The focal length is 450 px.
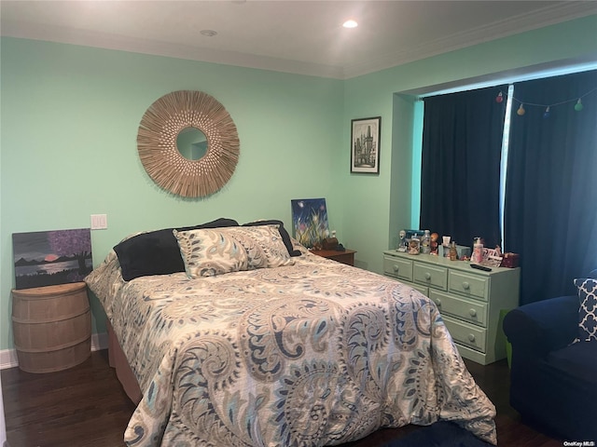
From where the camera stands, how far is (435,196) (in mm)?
4023

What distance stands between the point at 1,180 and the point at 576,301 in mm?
3794

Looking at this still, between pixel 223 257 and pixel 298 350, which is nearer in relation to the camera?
pixel 298 350

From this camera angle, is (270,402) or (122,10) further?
(122,10)

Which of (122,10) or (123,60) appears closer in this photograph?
(122,10)

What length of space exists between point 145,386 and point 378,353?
117 cm

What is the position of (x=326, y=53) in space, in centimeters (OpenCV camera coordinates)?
(23, -144, 379)

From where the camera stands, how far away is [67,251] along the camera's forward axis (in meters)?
3.29

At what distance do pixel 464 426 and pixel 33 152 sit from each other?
129 inches

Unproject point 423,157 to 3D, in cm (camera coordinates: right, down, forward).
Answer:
(115, -60, 412)

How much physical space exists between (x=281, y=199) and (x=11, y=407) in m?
2.58

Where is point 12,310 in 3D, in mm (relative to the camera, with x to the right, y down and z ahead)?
(-1994, 608, 3127)

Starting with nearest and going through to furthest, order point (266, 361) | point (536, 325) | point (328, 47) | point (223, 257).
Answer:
point (266, 361) < point (536, 325) < point (223, 257) < point (328, 47)

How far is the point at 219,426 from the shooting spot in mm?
1954

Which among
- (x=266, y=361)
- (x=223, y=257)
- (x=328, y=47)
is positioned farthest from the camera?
(x=328, y=47)

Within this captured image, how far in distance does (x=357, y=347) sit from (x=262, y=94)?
2.60m

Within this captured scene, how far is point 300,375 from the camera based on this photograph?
2117 mm

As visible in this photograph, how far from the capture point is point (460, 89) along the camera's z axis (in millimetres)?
3783

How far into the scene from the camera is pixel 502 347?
3.31 m

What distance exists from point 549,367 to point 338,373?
1.15 meters

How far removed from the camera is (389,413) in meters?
2.40

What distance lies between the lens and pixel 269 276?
2.95m

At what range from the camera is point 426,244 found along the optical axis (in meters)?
3.91
